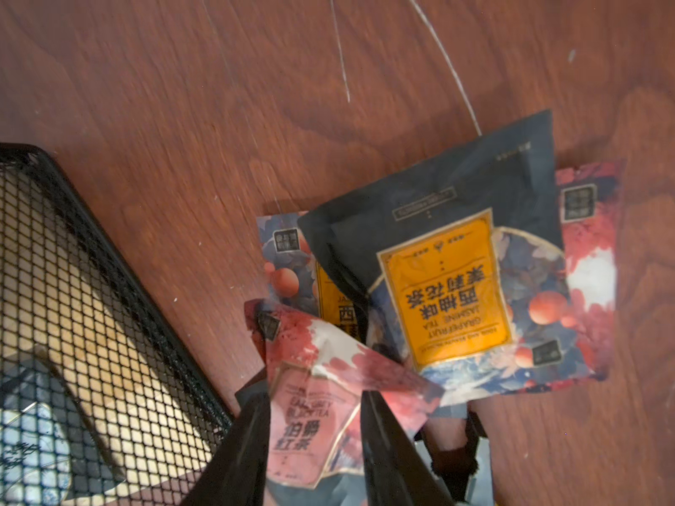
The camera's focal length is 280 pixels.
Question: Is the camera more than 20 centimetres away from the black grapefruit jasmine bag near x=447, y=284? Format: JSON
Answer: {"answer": false}

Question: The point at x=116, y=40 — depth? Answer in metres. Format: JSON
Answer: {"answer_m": 0.099}

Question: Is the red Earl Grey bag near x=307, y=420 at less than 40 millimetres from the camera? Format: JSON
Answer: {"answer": false}

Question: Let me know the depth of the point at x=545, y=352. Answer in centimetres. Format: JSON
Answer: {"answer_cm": 10.7}

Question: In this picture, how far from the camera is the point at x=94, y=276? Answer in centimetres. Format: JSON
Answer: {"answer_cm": 12.2}

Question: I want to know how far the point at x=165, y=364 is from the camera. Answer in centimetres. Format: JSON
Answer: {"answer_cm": 13.1}

